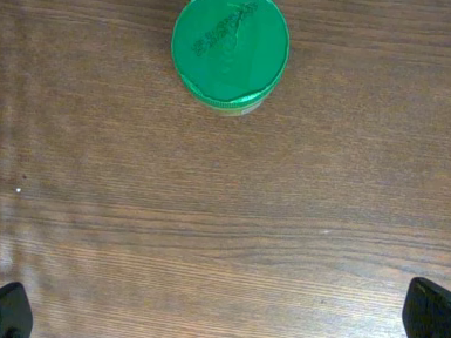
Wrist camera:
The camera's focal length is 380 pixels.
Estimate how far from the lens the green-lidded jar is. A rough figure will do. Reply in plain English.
The camera is separated from the green-lidded jar by 0.21m.
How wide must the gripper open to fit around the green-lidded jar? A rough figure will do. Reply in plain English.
The breadth of the green-lidded jar is about 0.07m.
